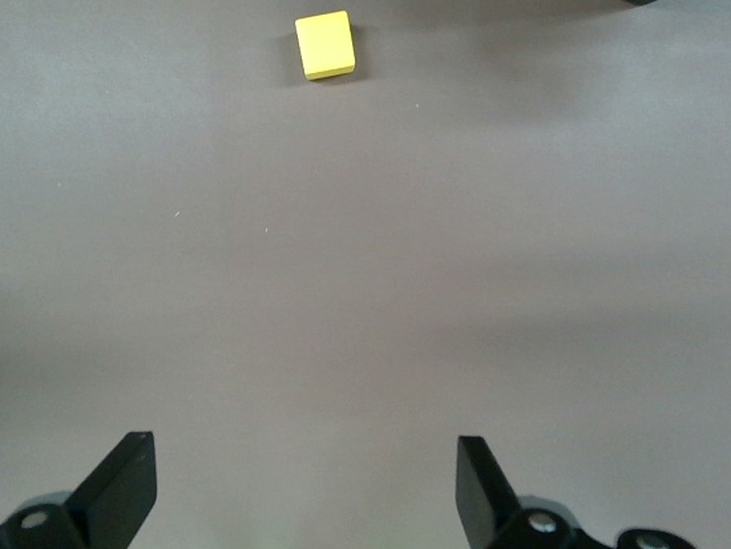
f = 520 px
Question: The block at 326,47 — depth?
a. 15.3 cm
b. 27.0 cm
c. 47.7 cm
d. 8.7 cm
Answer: c

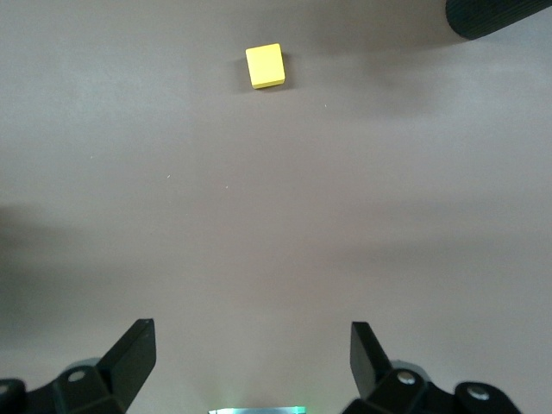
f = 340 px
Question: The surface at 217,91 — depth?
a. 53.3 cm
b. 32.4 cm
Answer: a

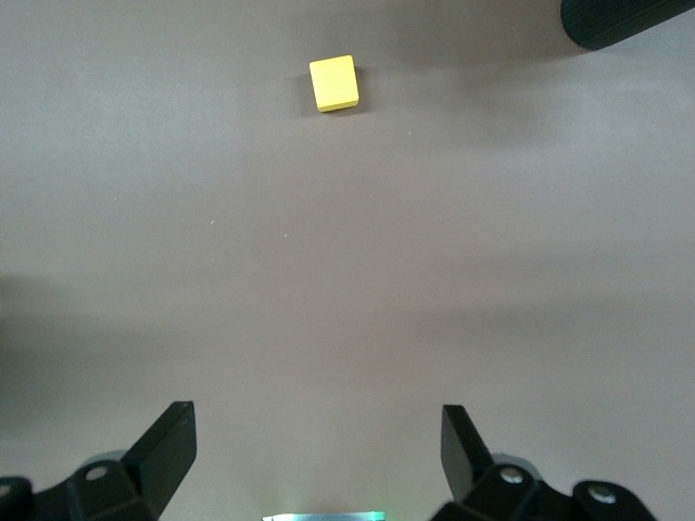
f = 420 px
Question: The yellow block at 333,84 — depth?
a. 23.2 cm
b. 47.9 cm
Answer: b

